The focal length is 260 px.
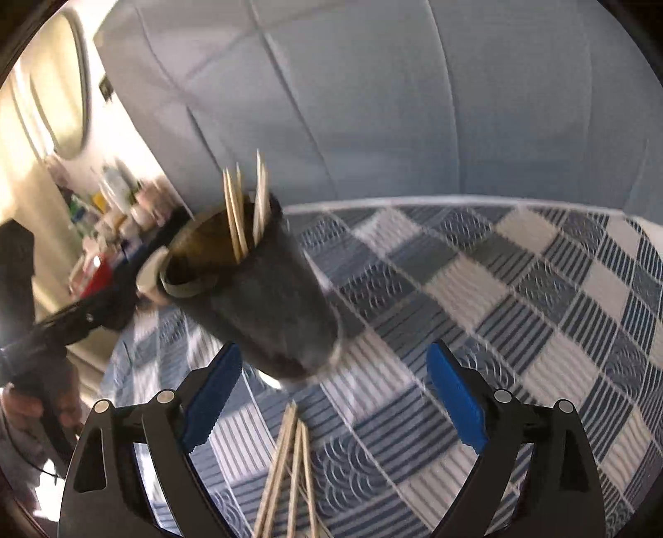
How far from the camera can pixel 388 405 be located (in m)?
0.206

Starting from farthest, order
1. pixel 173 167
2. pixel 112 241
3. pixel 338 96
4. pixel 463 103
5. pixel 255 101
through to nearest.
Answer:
pixel 112 241 → pixel 173 167 → pixel 255 101 → pixel 338 96 → pixel 463 103

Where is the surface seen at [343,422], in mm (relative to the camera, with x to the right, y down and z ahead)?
(12, 136, 207)

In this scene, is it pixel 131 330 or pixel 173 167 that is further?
pixel 173 167

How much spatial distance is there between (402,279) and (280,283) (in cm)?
17.5

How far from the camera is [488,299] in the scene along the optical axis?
0.779ft

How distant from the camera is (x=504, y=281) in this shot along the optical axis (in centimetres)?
24.3

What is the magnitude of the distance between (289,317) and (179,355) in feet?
0.839

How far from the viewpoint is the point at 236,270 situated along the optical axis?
5.31 inches

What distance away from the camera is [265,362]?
0.201m

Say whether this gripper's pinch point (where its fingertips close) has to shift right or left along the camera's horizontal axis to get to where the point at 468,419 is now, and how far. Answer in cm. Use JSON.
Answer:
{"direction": "right", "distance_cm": 4.5}

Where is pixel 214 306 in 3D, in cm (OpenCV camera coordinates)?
(-6.9, 1.9, 14.1)

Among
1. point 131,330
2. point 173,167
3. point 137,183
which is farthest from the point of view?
point 137,183

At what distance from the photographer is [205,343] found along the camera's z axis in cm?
31.7

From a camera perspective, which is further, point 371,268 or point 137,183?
point 137,183

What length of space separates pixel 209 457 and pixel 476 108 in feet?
1.689

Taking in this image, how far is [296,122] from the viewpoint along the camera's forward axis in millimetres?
316

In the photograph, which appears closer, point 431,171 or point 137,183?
point 431,171

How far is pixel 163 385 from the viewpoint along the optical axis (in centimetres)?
28.8

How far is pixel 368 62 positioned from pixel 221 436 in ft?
1.516

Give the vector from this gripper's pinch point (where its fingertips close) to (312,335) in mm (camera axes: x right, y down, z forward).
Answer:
(-16, 13, 78)

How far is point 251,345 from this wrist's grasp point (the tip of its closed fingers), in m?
0.078

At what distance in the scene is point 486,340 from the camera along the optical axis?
0.212m

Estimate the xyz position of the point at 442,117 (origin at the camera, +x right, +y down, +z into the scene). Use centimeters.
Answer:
(13.9, -19.7, 25.2)

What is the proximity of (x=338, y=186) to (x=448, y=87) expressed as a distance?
231 mm

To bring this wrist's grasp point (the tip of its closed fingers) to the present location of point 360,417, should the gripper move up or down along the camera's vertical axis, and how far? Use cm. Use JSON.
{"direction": "down", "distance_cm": 9.3}

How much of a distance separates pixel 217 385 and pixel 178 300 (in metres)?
0.080
